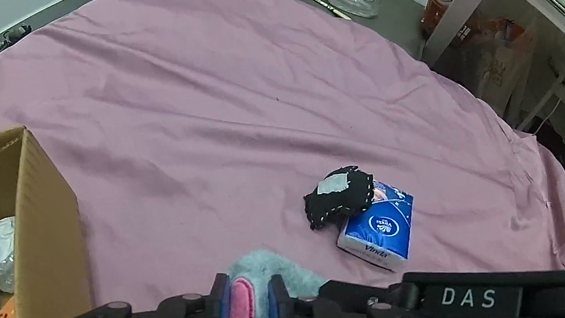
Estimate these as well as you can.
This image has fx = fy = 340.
Input: What depth does the camera see the black fabric toy at?
1) 23.7 centimetres
2) 47.2 centimetres
Output: 1
Input: So how far is the pink sheet seen at (191,102) from the blue tissue pack seen at (379,234)?
1) 95.1 centimetres
2) 20.5 centimetres
3) 57.1 centimetres
4) 34.2 centimetres
Output: 2
Input: Check the length of the black fabric toy.
1) 5.5 centimetres
2) 3.3 centimetres
3) 9.0 centimetres
4) 2.0 centimetres
Output: 1
